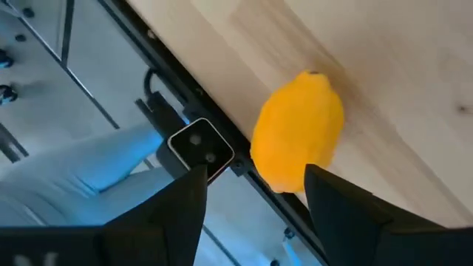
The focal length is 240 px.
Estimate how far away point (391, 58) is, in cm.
12.0
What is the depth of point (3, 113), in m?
2.593
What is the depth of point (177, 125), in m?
0.185
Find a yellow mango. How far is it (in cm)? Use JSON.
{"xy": [297, 132], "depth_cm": 11.9}
